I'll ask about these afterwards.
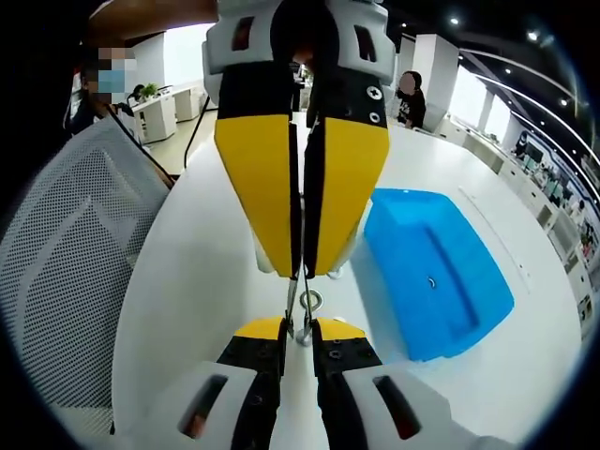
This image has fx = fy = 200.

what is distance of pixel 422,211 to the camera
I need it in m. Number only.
0.21
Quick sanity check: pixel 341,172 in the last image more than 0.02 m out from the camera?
Yes
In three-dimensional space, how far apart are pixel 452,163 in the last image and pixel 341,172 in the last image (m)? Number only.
0.65
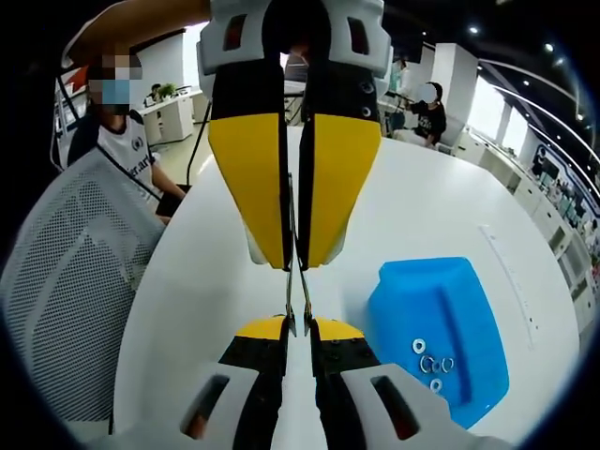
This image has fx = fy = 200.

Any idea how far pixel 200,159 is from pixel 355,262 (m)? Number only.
2.35
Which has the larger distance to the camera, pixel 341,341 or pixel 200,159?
pixel 200,159
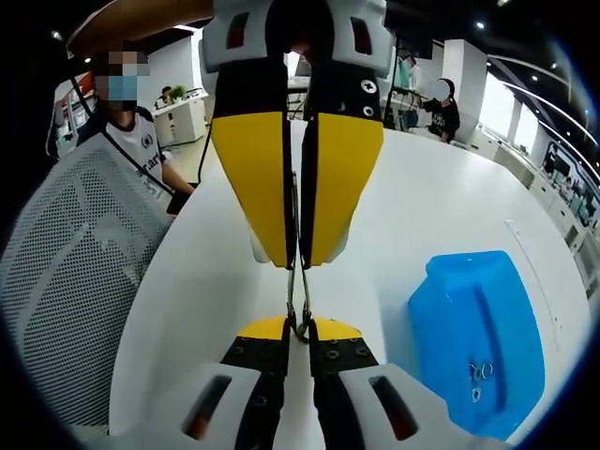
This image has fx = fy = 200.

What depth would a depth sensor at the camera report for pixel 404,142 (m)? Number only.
0.47
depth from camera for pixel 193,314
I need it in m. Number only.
0.14
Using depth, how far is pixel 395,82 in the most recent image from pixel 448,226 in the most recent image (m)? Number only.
1.72
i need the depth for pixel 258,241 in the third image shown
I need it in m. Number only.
0.06
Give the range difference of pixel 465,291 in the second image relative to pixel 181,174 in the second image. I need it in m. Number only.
-1.60
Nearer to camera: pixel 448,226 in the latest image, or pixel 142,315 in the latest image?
pixel 142,315 in the latest image
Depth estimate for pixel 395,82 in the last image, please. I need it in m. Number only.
1.22
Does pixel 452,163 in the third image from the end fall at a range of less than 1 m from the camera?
Yes
